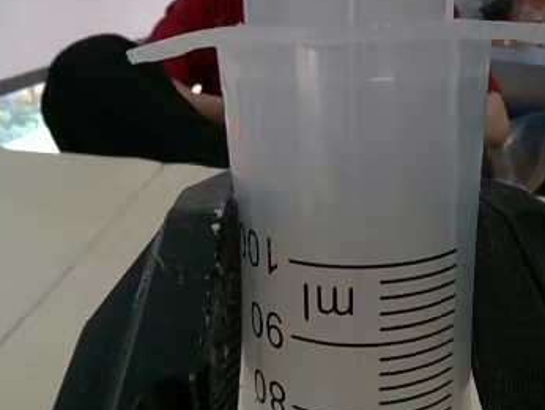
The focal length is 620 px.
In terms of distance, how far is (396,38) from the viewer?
0.237 feet

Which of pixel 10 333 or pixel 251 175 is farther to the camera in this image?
pixel 10 333

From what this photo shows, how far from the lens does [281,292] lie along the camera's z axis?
0.270 feet

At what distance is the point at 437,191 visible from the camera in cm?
7.8

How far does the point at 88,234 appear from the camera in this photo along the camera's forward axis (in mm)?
440

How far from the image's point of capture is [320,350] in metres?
0.082

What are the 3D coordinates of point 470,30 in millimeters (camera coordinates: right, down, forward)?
(25, -22, 76)

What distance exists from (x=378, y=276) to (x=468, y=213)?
0.016 meters

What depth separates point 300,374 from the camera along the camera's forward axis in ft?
0.276

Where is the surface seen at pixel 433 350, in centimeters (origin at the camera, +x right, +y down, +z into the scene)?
(2.1, 1.9, 8.3)

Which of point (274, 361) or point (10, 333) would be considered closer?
point (274, 361)

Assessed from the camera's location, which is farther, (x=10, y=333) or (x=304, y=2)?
(x=10, y=333)

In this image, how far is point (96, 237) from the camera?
1.439ft

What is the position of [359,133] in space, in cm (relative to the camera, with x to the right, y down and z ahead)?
(1.1, -0.9, 7.4)

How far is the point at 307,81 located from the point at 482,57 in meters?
0.024

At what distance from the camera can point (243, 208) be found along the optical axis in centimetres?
8.6

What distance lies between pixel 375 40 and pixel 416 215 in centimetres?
2.2

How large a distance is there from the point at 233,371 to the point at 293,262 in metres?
0.016

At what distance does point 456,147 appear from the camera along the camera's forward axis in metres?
0.078

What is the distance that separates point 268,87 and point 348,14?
0.044 feet
